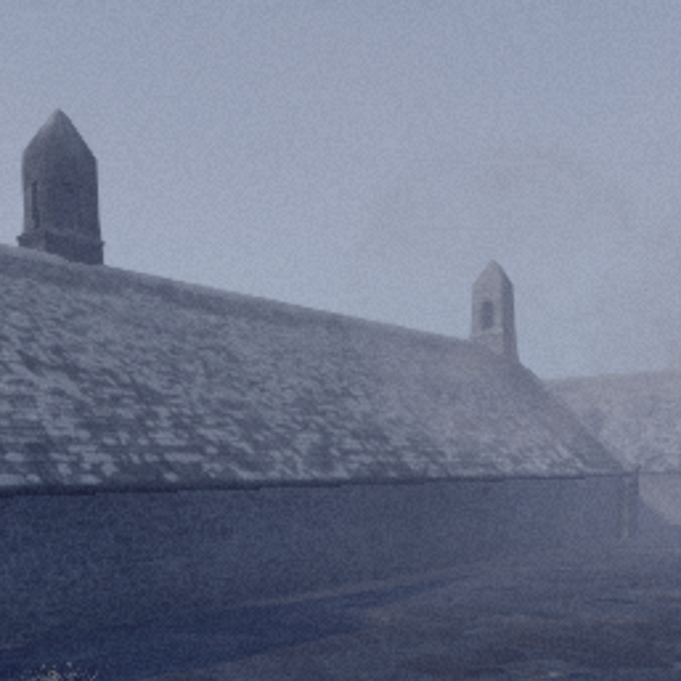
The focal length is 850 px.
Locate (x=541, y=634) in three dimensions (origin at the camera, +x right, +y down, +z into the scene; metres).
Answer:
(3.74, 5.45, 14.81)

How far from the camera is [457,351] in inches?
1501

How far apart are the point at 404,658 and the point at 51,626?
7092 mm

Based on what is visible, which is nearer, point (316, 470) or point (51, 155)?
point (316, 470)

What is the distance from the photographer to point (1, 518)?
50.2ft

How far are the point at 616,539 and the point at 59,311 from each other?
2509 cm

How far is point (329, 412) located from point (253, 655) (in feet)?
41.1

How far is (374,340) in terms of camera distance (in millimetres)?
33581

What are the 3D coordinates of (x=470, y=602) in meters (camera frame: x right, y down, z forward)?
(3.02, 6.10, 18.73)

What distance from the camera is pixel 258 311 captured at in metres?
29.7

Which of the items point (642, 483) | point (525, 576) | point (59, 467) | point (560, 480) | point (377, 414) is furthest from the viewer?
point (642, 483)

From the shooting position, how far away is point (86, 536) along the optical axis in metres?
16.5

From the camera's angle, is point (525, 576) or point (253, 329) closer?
point (525, 576)

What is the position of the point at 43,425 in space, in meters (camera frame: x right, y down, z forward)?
(-6.03, 1.85, 17.50)

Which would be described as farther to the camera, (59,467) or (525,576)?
(525,576)

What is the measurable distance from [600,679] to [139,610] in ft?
32.5

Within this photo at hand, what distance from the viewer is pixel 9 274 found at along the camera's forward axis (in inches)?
893

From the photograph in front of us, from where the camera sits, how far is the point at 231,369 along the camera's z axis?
81.2 ft

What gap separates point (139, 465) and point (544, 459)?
62.5 feet

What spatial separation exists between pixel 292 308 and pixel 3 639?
18.2 m

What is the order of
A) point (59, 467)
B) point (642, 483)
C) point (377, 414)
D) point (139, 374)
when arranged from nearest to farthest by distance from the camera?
point (59, 467), point (139, 374), point (377, 414), point (642, 483)

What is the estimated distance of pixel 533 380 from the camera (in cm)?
4077

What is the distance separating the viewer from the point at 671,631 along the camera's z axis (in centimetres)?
1481
